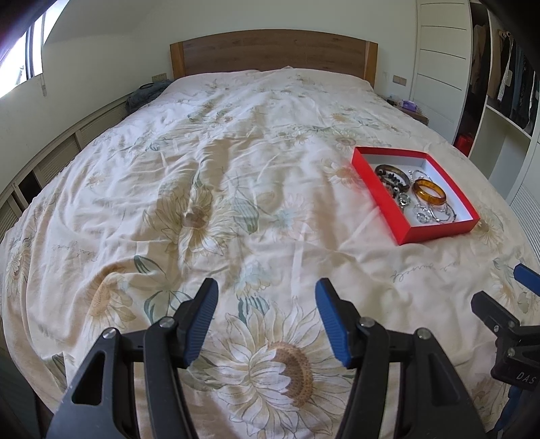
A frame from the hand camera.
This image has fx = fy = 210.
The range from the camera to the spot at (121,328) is 0.137m.
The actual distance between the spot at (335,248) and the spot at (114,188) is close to 0.395m.
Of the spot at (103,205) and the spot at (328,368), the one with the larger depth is the spot at (103,205).
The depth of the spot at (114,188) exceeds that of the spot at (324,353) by 0.175m.
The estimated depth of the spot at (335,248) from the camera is 0.247m.
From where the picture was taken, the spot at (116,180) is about 0.329m away.
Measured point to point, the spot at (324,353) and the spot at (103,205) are 0.393m apart.
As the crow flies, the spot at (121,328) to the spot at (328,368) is 0.181m.
